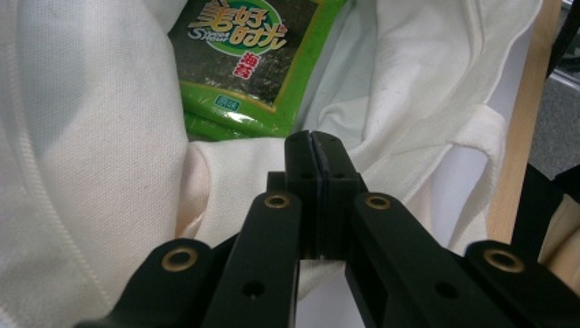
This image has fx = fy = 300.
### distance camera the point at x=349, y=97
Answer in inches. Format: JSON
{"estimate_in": 7.2}

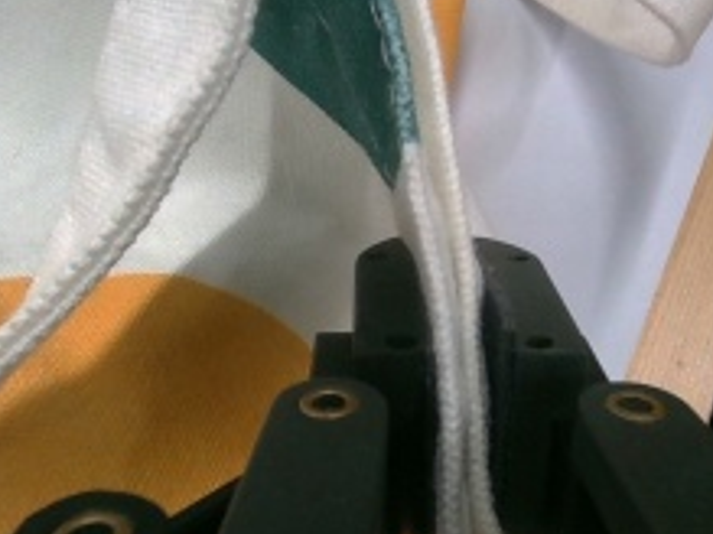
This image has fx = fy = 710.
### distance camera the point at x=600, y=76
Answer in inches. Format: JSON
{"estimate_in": 8.2}

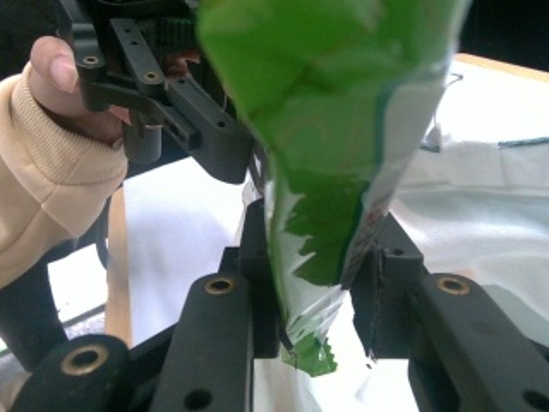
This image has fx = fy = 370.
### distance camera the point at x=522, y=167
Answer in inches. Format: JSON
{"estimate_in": 6.1}

